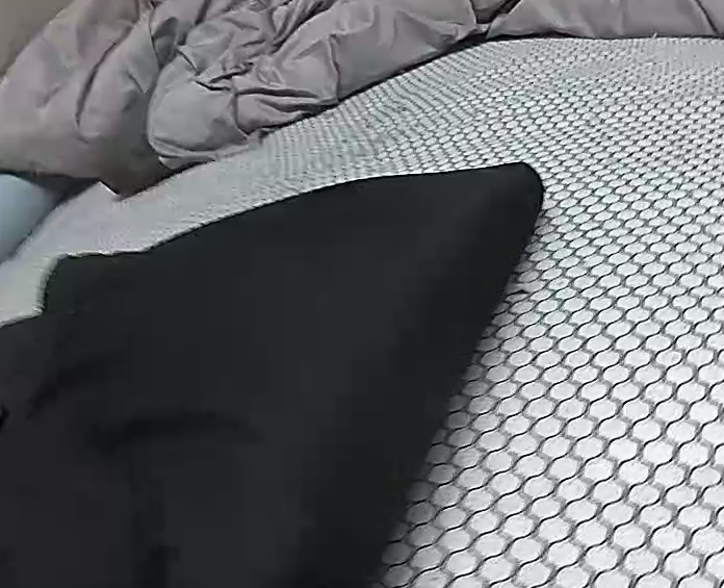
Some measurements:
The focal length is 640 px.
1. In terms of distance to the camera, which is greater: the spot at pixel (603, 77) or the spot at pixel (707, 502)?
spot at pixel (603, 77)
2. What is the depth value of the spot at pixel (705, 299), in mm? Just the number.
220
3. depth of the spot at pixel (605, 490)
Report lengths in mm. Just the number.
170
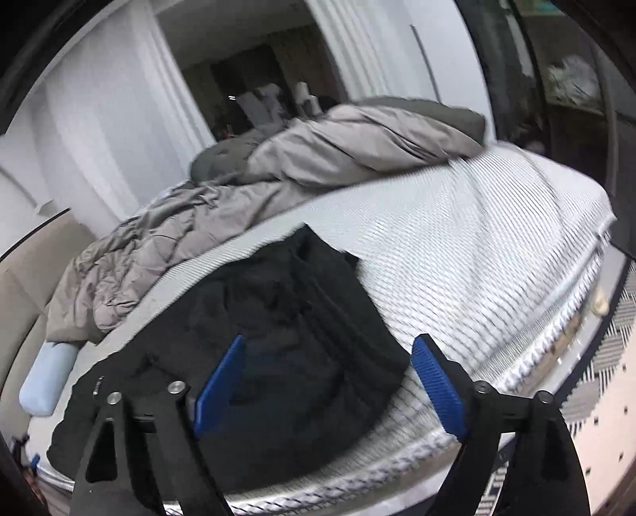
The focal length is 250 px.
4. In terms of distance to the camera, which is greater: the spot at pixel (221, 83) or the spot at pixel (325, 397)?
spot at pixel (221, 83)
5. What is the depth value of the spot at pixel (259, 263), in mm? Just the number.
428
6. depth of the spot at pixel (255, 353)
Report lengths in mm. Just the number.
262
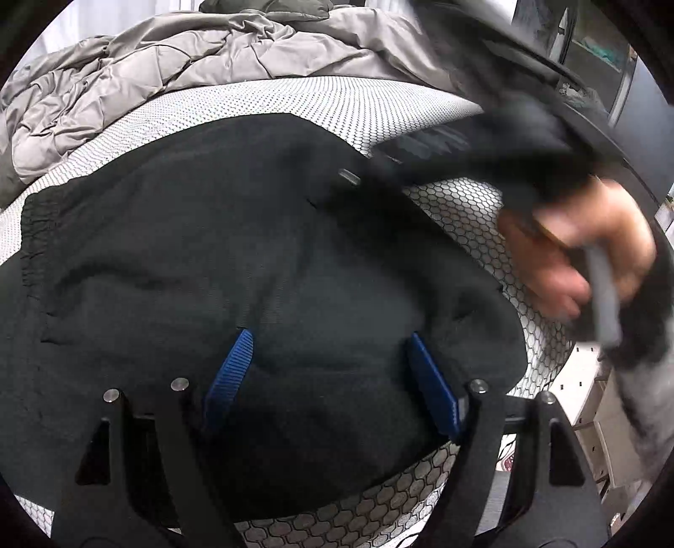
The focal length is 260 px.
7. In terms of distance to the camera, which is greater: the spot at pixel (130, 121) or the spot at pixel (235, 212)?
spot at pixel (130, 121)
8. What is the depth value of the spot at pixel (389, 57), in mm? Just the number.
532
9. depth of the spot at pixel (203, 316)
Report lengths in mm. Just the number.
131
